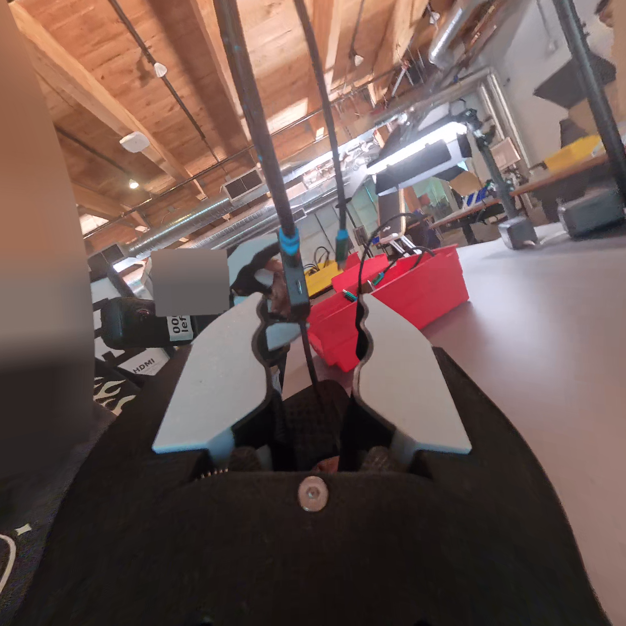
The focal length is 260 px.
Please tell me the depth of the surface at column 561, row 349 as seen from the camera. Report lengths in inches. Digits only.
10.1
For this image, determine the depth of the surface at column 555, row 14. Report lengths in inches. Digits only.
139.4
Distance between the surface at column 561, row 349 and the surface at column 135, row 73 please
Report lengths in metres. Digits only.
3.909
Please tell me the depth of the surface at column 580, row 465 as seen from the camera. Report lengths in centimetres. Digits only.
16.1
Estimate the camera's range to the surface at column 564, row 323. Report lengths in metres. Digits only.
0.289
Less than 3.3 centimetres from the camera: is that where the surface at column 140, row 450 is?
Nope.
